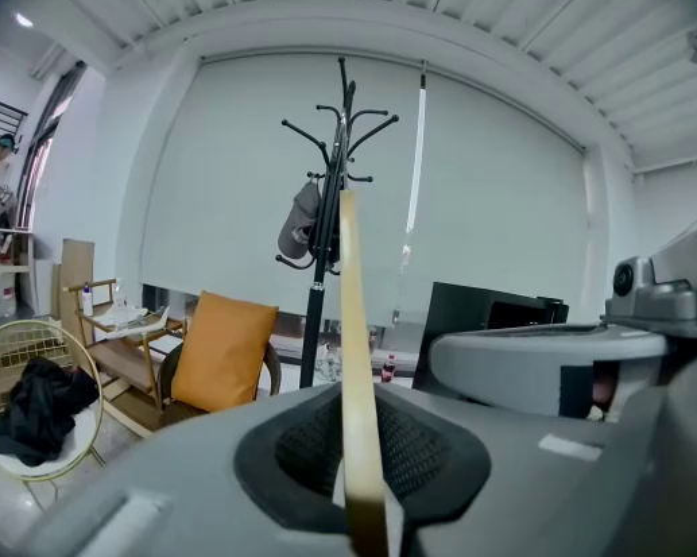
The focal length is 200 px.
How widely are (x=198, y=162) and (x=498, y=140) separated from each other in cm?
203.8

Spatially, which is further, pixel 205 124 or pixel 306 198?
pixel 205 124

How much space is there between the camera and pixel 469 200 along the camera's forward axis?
110.6 cm

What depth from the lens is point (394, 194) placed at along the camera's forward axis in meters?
1.094

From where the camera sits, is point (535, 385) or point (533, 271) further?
point (533, 271)

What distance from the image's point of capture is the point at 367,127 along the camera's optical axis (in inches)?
42.19

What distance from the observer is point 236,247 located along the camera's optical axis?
3.570 ft

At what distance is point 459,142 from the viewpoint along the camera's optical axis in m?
1.090

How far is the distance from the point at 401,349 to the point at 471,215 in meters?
1.015

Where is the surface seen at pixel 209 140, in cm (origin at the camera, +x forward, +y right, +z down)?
(105.3, -91.2, -90.7)

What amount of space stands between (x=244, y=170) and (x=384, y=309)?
1162 millimetres

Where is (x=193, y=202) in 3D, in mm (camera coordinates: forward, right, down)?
(1071, -971, -479)

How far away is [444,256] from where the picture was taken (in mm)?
1115

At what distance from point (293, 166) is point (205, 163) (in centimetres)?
59.9

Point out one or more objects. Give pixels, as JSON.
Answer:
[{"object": "hanger", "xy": [352, 348]}]

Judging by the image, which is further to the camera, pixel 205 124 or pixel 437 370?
pixel 205 124

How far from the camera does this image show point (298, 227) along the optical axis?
64.8 centimetres

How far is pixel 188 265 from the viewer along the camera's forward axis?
108.7cm
